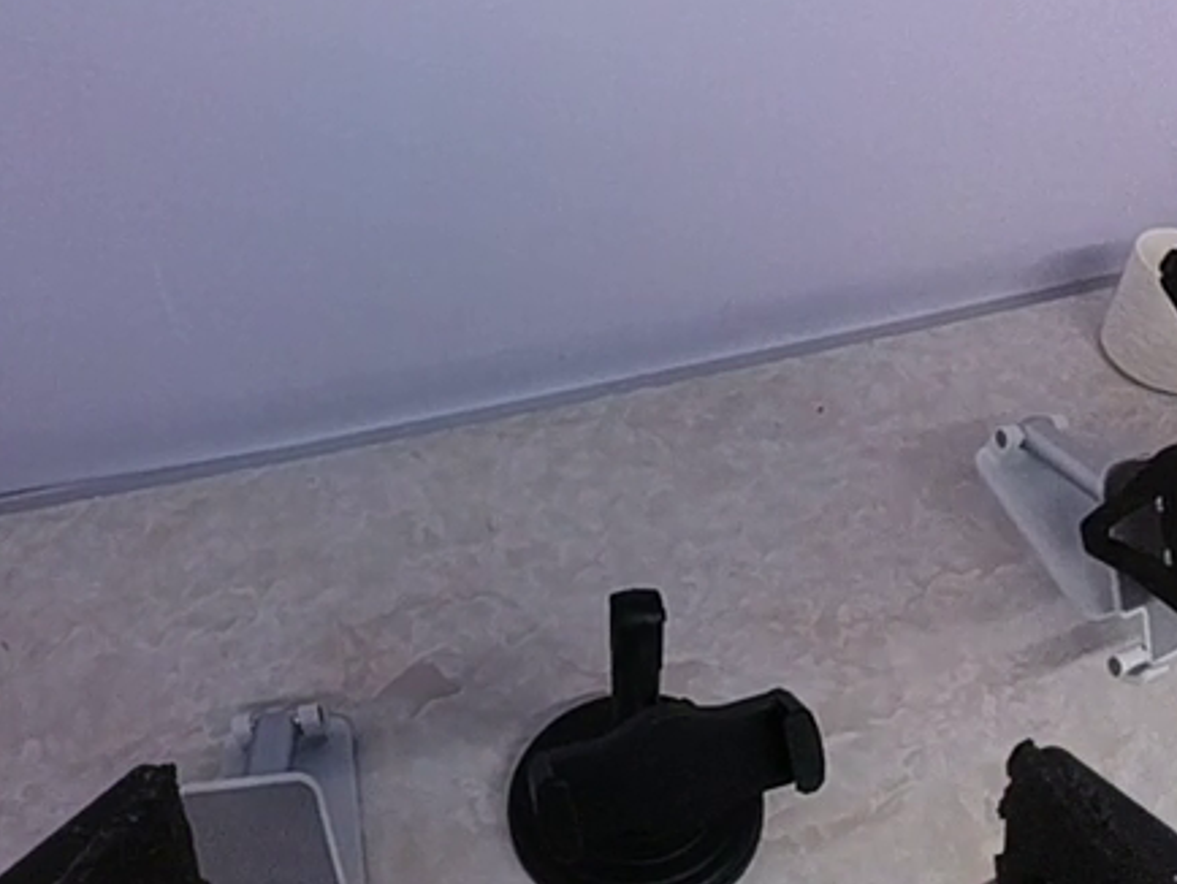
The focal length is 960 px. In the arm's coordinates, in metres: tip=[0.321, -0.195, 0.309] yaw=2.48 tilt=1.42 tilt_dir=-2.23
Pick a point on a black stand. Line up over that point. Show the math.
Black stand: at (649, 779)
Going straight down, the gripper lands: below the image
Offset right in the image: about 0.013 m
Offset up in the image: about 0.081 m
Image right, in the arm's axes = (cos(yaw), sin(yaw)) = (cos(2.48), sin(2.48)) = (-0.789, 0.614)
Image up, in the arm's axes = (-sin(yaw), cos(yaw)) = (-0.614, -0.789)
Move = offset right * image right + offset up * image up = 0.013 * (-0.789, 0.614) + 0.081 * (-0.614, -0.789) = (-0.060, -0.056) m
New position = tip + move = (0.321, -0.195) + (-0.060, -0.056) = (0.261, -0.251) m
Length of the move = sqrt((-0.060)^2 + (-0.056)^2) = 0.082 m
Lined up before moving (within 0.02 m)? 0.082 >= 0.02, so no
